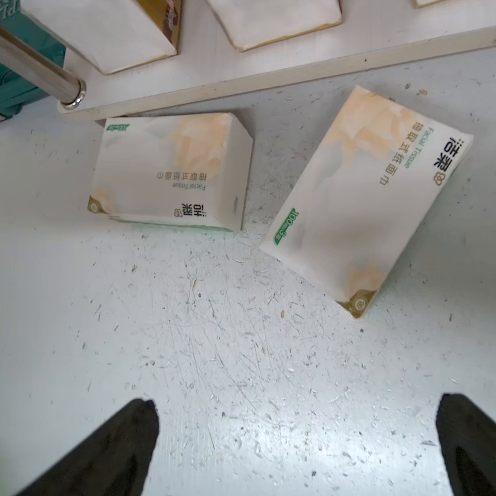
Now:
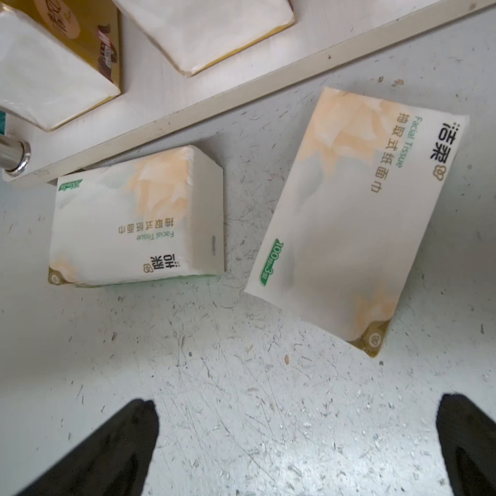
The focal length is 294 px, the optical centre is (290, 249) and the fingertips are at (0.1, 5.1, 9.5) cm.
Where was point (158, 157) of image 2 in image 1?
[200, 118]
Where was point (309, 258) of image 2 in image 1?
[318, 230]
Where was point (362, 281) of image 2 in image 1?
[359, 256]
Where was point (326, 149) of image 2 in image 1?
[348, 139]
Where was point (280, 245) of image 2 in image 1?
[295, 214]
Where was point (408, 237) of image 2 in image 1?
[403, 229]
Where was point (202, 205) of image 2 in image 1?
[232, 167]
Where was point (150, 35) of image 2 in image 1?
[215, 11]
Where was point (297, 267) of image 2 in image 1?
[306, 235]
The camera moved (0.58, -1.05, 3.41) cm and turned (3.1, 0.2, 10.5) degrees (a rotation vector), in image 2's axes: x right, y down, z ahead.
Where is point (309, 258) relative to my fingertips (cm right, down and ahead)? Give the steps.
In image 1: (318, 230)
Lens distortion: small, but non-square pixels can throw off triangulation
Estimated depth ~ 17.7 cm
Right of the camera = (x - centre x) * depth / focal length = (309 - 290) * 17.7 / 294 = 1.1 cm
Down from the camera = (y - centre y) * depth / focal length = (258 - 249) * 17.7 / 294 = 0.5 cm
From the fingertips = (right, down, depth) - fingertips = (1.1, 0.5, 17.7) - (0.1, 5.1, 9.5) = (1.0, -4.6, 8.2) cm
Would the fingertips close on that exact spot? no
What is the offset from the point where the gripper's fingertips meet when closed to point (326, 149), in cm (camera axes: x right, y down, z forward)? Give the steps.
In image 1: (348, 139)
Lens distortion: small
Without the rotation = (348, 139) rotated by (-3.1, -0.2, -10.5) degrees = (327, 148)
Shift in x = 327 - 326 = 1 px, too small to triangulate
Estimated depth ~ 18.8 cm
Right of the camera ~ 2.3 cm
Down from the camera ~ -6.0 cm
From the fingertips = (right, down, depth) - fingertips = (2.3, -6.0, 18.8) - (0.1, 5.1, 9.5) = (2.2, -11.1, 9.3) cm
Would the fingertips close on that exact spot? no
